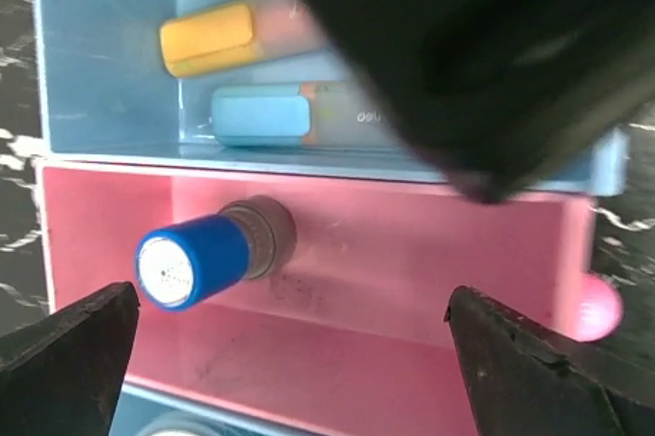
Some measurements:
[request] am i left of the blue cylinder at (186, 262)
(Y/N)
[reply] N
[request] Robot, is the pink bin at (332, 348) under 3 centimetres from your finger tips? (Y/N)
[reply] N
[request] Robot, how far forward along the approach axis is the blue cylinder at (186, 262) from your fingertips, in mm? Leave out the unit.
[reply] 15
